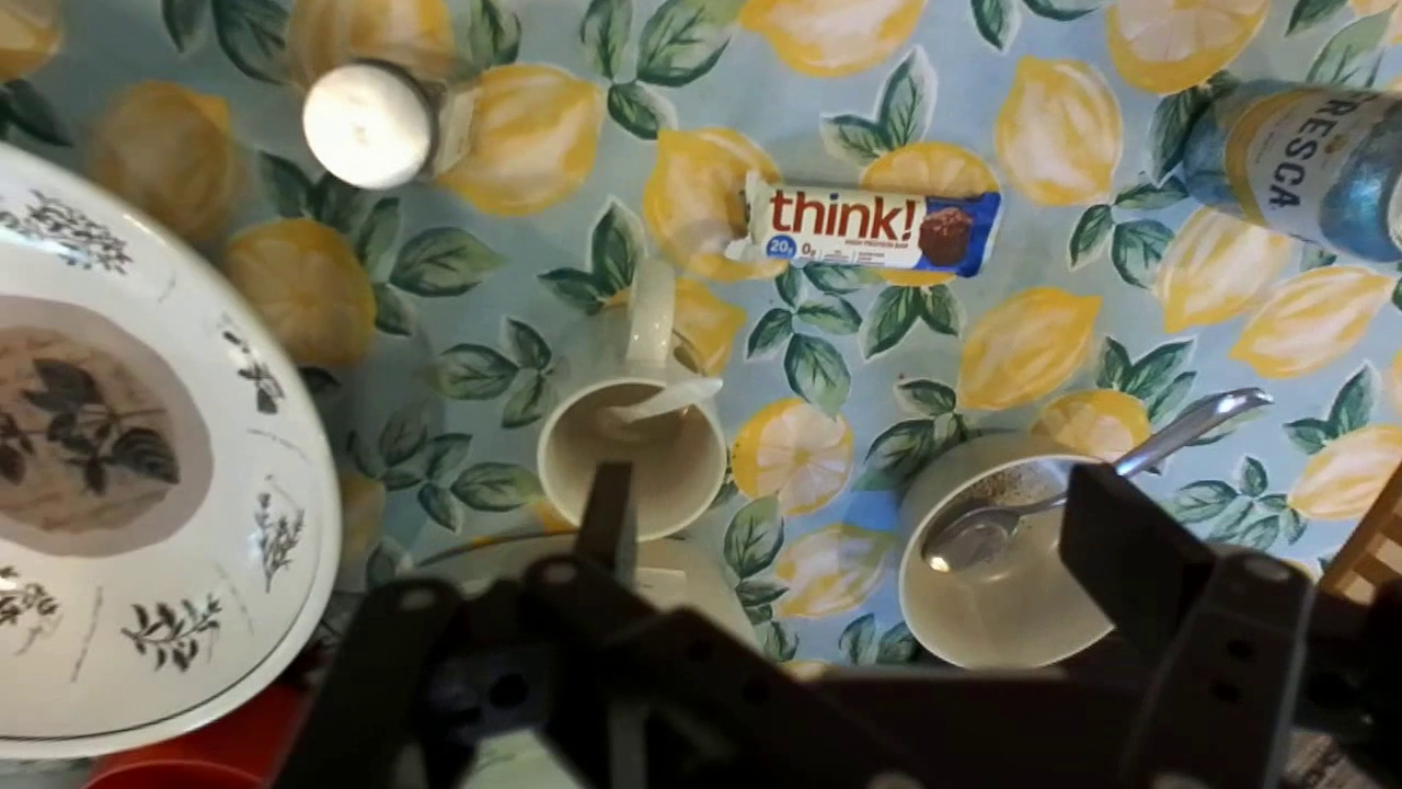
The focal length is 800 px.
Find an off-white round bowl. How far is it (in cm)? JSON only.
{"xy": [1004, 615], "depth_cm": 48.2}
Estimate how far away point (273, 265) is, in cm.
38.9
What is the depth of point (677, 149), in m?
0.39
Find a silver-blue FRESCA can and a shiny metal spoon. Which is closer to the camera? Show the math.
Silver-blue FRESCA can: pixel (1293, 155), depth ≈ 34.3 cm
Shiny metal spoon: pixel (970, 540), depth ≈ 48.0 cm
Comparison: 34.3 < 48.0
Answer: silver-blue FRESCA can
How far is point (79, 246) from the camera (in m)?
0.36
